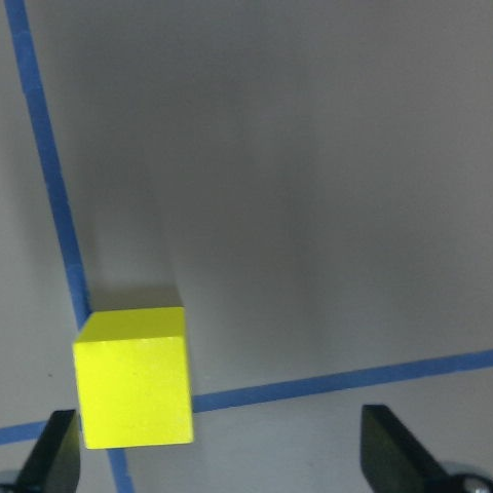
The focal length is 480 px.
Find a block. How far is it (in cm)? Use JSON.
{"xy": [128, 351], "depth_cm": 21.1}
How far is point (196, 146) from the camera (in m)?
0.244
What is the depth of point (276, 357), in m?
0.261
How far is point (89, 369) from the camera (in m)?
0.212
